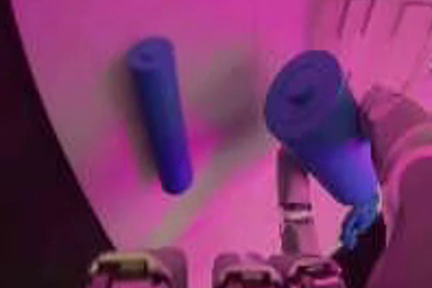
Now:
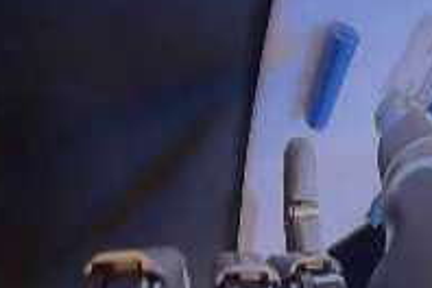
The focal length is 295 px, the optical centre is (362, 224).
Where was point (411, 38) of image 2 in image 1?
[309, 30]
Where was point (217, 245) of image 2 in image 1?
out of view
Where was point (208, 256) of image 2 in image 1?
out of view
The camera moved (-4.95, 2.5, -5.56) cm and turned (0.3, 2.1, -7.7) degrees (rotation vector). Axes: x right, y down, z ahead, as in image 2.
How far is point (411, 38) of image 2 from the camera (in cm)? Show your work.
In image 1: (309, 30)
Lens distortion: too large to triangulate
Depth by eye: about 17.3 cm
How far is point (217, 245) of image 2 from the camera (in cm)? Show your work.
In image 1: out of view, so can't triangulate
Depth by eye: about 20.8 cm
